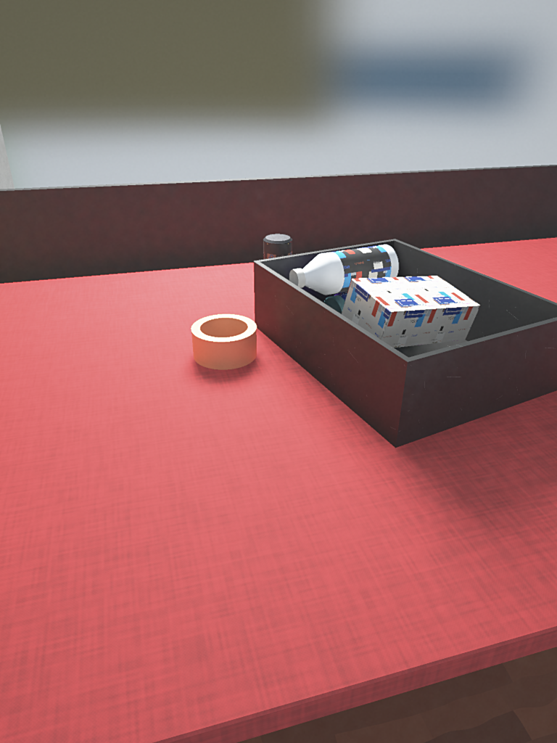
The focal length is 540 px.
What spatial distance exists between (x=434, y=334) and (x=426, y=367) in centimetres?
16.1

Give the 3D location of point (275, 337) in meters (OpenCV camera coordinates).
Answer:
(-0.005, -0.056, 0.900)

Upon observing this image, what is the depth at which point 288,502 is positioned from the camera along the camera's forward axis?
57.6 centimetres

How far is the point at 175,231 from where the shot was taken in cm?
126.6

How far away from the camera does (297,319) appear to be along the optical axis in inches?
32.01

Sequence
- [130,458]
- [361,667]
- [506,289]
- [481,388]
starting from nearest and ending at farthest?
1. [361,667]
2. [130,458]
3. [481,388]
4. [506,289]

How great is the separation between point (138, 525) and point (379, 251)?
0.585 meters

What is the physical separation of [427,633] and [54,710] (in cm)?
29.1

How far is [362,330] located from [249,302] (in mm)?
434

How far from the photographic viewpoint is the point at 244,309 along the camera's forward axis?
1.033 meters

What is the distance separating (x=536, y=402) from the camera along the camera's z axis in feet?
2.467

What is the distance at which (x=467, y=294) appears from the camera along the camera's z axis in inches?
35.01

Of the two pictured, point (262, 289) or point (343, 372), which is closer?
point (343, 372)

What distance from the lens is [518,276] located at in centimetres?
120.4

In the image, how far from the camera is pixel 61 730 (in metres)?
0.378

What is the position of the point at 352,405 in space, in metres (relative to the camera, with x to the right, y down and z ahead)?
(0.100, 0.046, 0.727)

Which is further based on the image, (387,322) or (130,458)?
(387,322)
